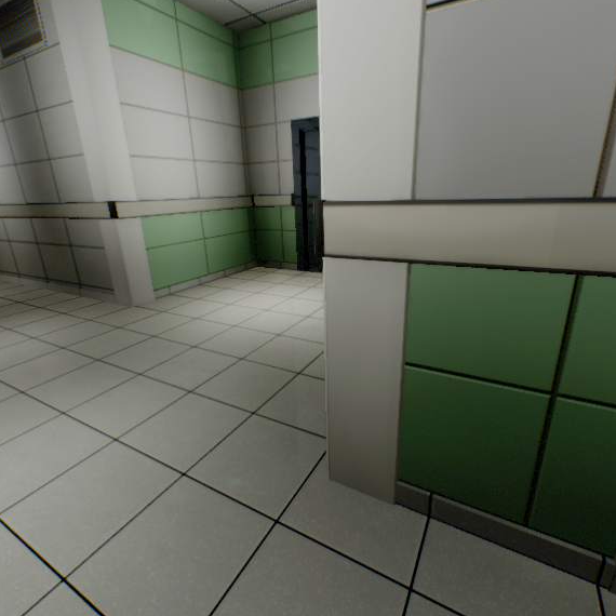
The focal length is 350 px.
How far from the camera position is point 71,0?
9.94ft

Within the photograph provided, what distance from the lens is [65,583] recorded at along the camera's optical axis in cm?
113

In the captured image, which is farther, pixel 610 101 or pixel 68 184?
pixel 68 184

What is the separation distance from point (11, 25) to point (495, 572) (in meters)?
5.78

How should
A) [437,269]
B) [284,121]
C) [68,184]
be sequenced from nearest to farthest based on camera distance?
1. [437,269]
2. [68,184]
3. [284,121]

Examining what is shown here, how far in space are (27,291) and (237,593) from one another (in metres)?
5.32

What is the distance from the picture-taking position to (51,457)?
5.52 ft

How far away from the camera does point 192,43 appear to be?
419 centimetres

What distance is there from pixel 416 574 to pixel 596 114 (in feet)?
4.50

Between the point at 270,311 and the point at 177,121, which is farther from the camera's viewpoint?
the point at 177,121

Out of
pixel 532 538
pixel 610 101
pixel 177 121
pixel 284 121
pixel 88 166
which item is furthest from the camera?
pixel 284 121

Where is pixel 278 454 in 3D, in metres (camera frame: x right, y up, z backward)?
(-0.14, -0.69, -1.65)

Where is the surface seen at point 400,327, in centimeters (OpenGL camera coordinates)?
(30, -6, -113)

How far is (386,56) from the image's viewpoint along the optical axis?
0.92 m

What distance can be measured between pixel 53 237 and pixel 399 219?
490cm

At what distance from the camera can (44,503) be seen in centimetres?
143

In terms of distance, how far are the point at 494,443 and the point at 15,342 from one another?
12.3ft

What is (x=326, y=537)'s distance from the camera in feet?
4.09

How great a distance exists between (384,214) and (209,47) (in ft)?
15.8

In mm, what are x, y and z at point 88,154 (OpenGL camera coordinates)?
(-2244, 1574, -3526)

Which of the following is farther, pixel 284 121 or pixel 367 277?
pixel 284 121

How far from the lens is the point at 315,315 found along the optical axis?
11.4 feet

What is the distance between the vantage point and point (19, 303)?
4.24m
